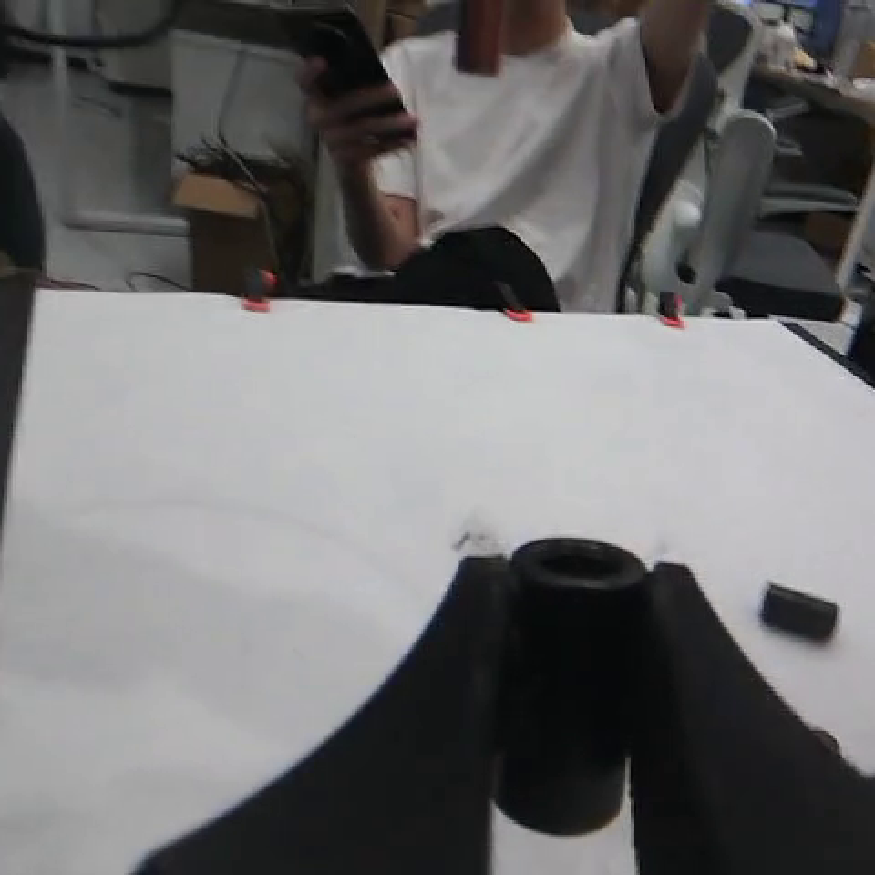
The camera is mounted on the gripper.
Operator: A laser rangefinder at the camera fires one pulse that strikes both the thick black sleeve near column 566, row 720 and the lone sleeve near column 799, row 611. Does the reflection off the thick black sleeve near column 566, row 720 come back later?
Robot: no
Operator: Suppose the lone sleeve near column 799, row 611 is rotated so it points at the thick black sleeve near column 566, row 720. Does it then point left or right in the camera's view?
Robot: left
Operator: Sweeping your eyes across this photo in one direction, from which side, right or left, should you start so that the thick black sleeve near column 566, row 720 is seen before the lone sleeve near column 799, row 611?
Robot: left
